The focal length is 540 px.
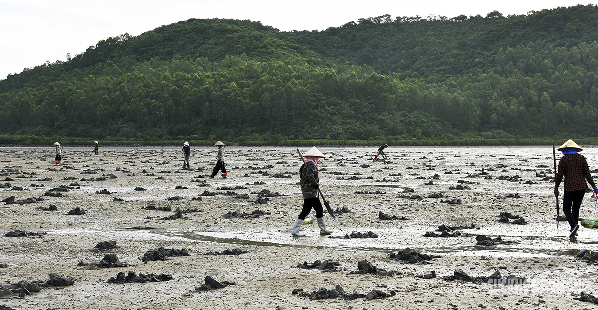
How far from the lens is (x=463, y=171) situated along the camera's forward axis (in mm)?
38343

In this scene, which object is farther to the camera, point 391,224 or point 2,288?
point 391,224

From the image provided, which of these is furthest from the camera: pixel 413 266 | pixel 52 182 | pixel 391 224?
pixel 52 182

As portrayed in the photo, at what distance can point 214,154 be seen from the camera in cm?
7734

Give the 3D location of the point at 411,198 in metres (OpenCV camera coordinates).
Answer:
(4.55, 1.75, 21.67)

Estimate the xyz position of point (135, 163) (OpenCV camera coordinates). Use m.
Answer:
(-15.44, 0.84, 50.74)

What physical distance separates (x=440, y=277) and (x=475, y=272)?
34.0 inches

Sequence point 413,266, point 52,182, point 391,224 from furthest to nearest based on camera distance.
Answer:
point 52,182, point 391,224, point 413,266

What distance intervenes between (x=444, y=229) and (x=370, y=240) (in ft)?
7.23

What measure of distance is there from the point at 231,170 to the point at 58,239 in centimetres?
2641

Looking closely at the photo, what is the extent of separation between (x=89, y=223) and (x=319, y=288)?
32.8ft

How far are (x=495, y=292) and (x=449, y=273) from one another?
1292 mm

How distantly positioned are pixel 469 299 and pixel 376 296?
1443 millimetres

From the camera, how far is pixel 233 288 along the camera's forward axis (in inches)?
356

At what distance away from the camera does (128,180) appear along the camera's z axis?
3204 centimetres

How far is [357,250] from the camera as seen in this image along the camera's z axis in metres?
12.3

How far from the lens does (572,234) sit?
13276mm

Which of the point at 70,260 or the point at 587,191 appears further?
the point at 587,191

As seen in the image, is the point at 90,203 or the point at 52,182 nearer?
the point at 90,203

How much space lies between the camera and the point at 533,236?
13.4 metres

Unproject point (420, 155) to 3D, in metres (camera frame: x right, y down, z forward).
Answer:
(16.33, 0.00, 72.10)

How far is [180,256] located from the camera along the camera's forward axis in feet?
38.2

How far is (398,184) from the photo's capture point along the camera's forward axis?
2875 cm
